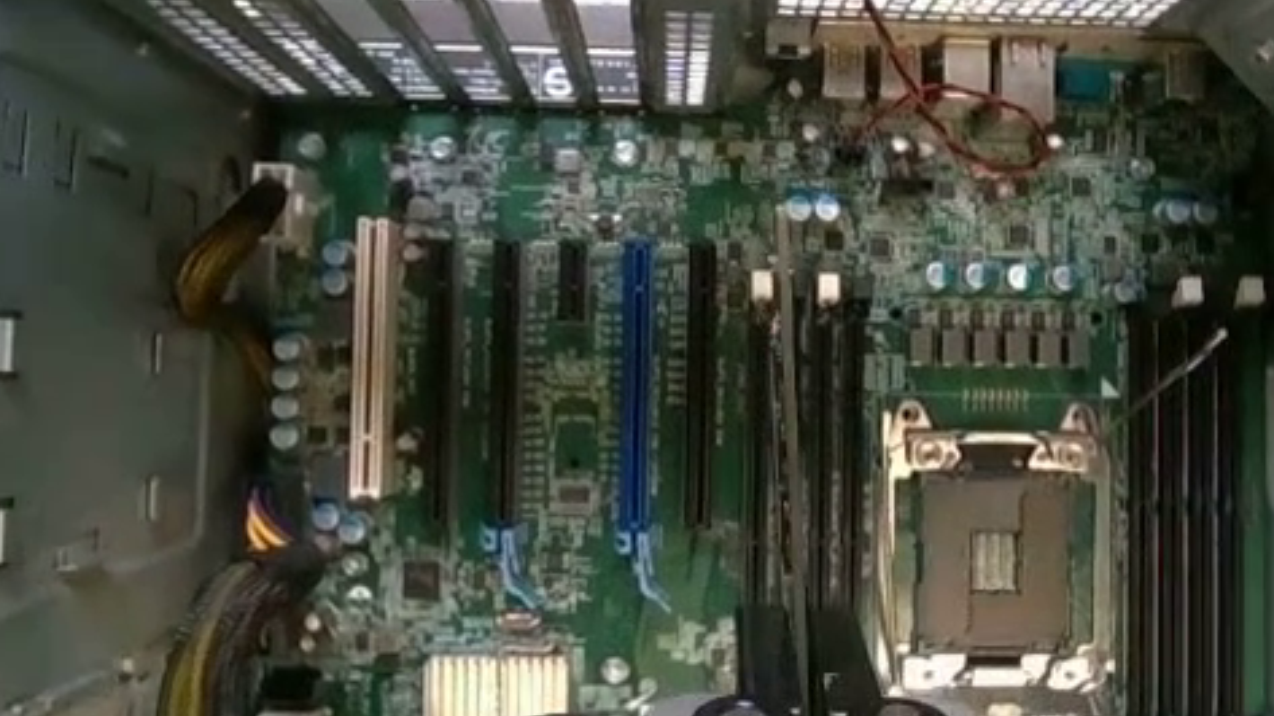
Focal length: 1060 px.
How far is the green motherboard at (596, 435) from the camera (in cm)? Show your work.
Physical size ≈ 27.3 cm
Edge pixels: (274, 459), (1123, 396)
Size in the image = sqrt((1123 - 274)^2 + (459 - 396)^2) = 851 px
Distance from the camera = focal length * physical size / size in the image = 1060 * 27.3 / 851 = 34.0 cm
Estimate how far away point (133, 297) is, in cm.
26.5
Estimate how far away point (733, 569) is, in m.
0.339
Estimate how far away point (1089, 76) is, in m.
0.343
